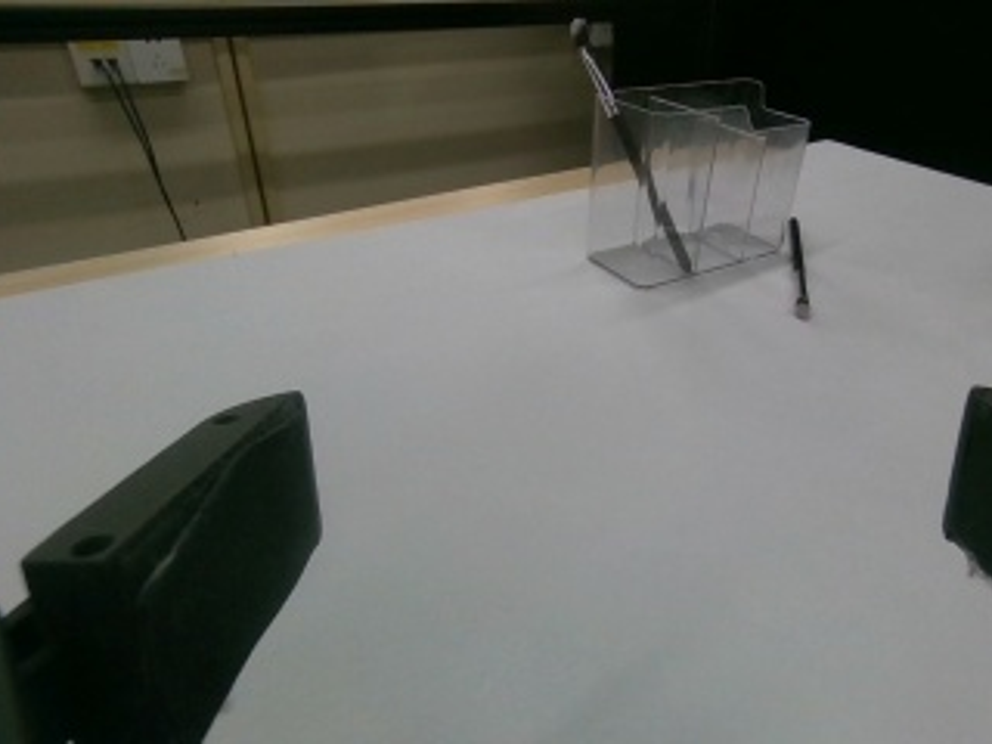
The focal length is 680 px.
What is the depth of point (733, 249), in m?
0.426
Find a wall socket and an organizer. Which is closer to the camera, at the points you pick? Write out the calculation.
Wall socket: at (150, 57), depth ≈ 119.4 cm
Organizer: at (720, 147), depth ≈ 37.5 cm
Depths: 37.5 < 119.4
Answer: organizer
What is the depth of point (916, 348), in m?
0.355
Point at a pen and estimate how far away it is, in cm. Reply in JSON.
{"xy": [798, 311], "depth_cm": 38.2}
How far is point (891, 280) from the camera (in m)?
0.426
